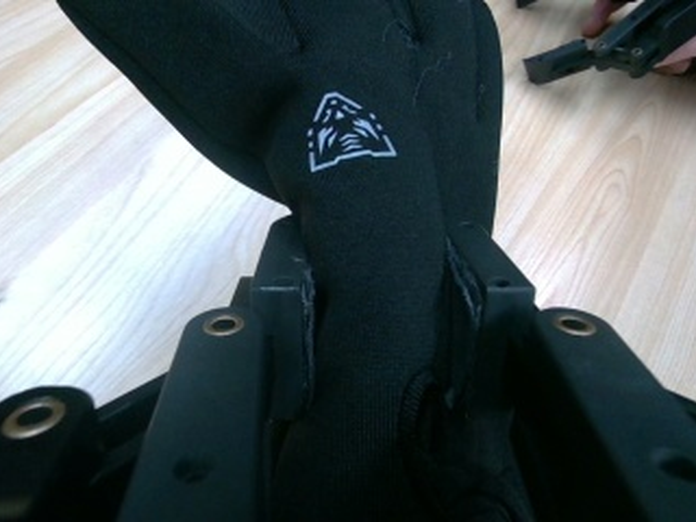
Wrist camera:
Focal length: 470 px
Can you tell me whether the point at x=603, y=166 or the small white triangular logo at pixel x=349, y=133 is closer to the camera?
small white triangular logo at pixel x=349, y=133

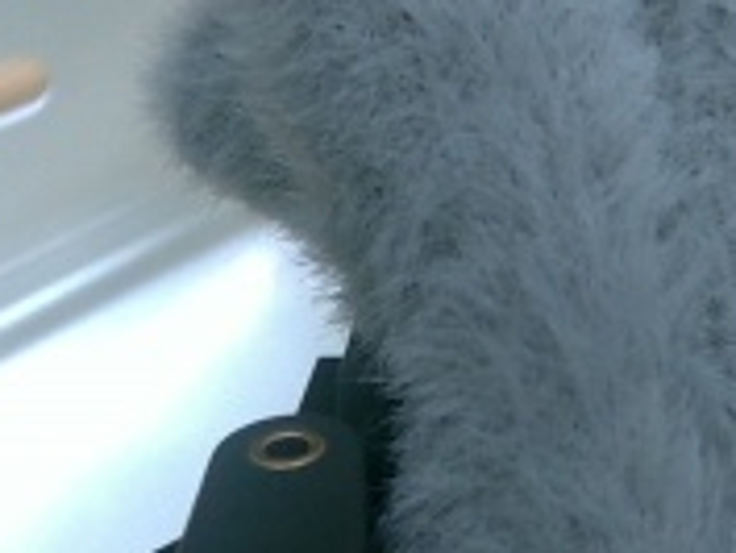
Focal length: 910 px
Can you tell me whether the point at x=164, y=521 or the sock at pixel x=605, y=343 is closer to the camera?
sock at pixel x=605, y=343

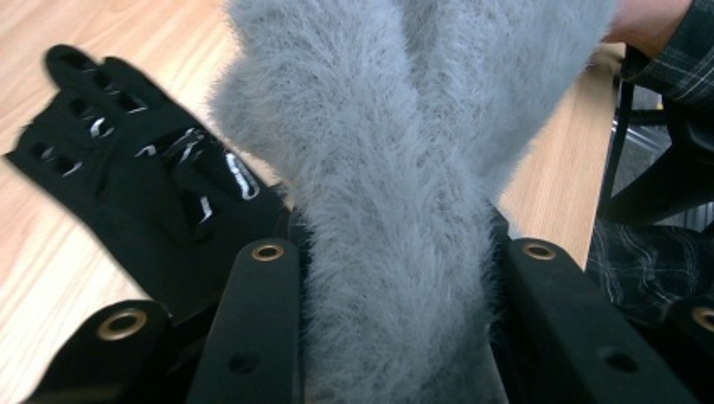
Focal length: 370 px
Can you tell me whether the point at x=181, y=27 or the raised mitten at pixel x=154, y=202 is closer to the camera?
raised mitten at pixel x=154, y=202

